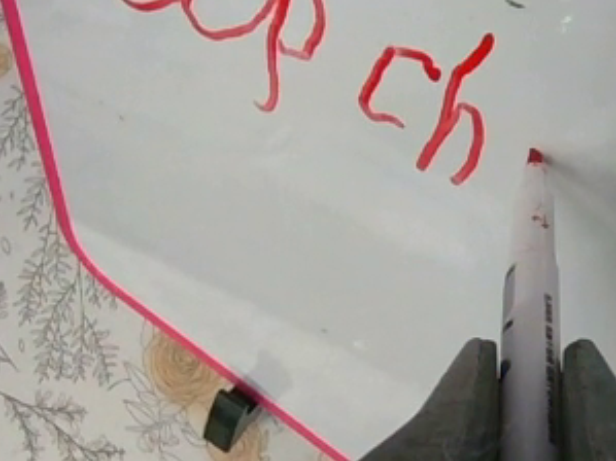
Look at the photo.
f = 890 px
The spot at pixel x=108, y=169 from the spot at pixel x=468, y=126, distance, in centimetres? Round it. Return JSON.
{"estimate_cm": 17}

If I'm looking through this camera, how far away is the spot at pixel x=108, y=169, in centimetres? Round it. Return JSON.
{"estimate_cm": 33}

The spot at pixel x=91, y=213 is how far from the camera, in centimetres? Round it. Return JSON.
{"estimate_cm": 37}

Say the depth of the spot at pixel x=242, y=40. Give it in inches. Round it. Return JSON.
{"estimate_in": 9}

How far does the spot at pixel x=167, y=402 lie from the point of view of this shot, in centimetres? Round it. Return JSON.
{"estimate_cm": 43}

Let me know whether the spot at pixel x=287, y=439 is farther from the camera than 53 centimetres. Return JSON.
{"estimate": false}

